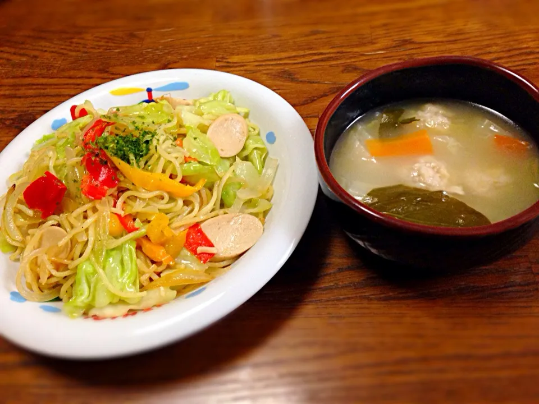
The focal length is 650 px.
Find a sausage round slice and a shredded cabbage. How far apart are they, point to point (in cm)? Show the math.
Sausage round slice: at (232, 233), depth ≈ 44.4 cm
Shredded cabbage: at (96, 287), depth ≈ 42.3 cm
Offset in the image plane ≈ 9.3 cm
Depth offset = 44.4 − 42.3 = 2.1 cm
Total distance = √(offset in the image plane² + depth offset²) = √(9.3² + 2.1²) = 9.5 cm
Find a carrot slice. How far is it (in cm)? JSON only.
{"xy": [401, 145], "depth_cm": 44.5}
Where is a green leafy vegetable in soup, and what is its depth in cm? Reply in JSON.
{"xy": [424, 206], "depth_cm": 39.5}
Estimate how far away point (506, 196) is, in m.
0.410
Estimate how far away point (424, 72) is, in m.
0.441
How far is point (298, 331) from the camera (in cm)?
40.8
